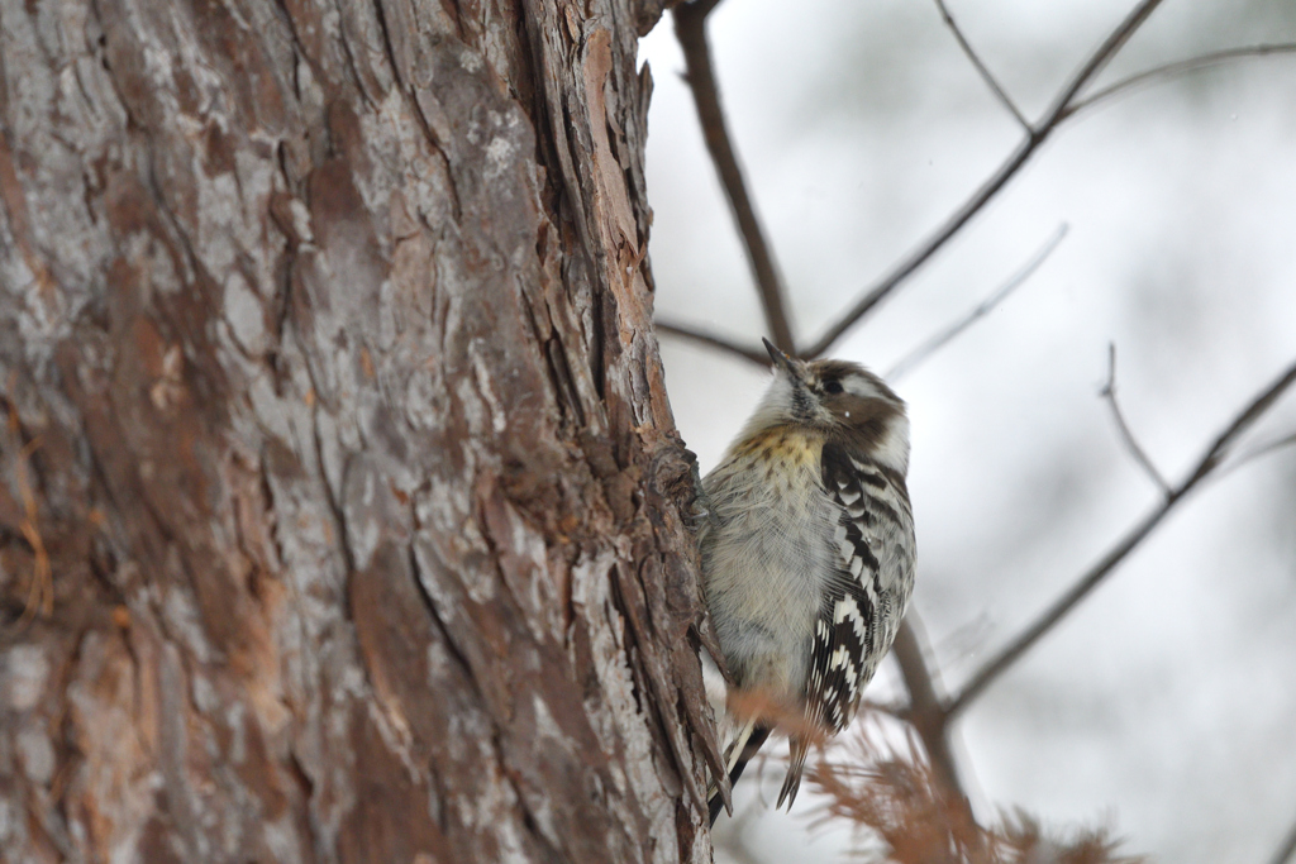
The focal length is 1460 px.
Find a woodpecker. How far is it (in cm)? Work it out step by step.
Position in the image: (808, 549)
Endpoints: (780, 806), (830, 363)
Span in pixels = sqrt((830 - 780)**2 + (806 - 363)**2) = 446 px
Real span ~ 12.0 cm
Distance from the camera = focal length * real span / span in pixels = 1460 * 12.0 / 446 = 39.3 cm
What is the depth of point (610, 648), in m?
0.263
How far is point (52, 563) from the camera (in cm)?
23.0
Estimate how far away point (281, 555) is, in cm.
23.7
